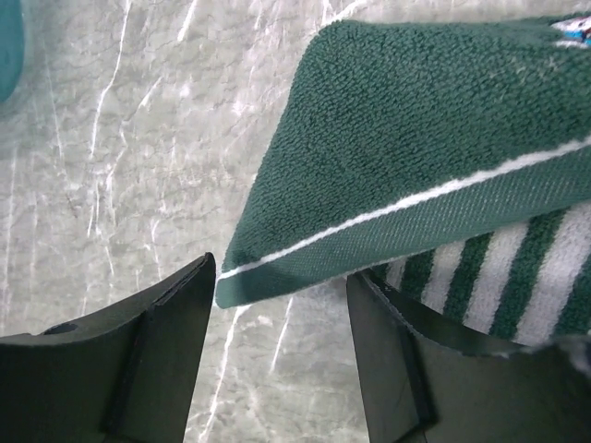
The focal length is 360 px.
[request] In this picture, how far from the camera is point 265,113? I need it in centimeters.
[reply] 17.3
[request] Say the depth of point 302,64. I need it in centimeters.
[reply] 12.9
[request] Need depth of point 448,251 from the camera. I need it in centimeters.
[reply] 12.8
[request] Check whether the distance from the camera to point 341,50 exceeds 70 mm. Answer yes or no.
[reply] Yes.
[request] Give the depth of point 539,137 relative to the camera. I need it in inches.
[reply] 3.7
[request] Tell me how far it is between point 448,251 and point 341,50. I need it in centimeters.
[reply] 7.8
